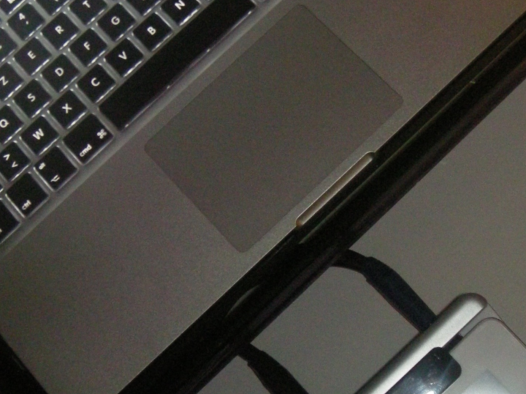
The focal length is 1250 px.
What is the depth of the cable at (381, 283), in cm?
63.5
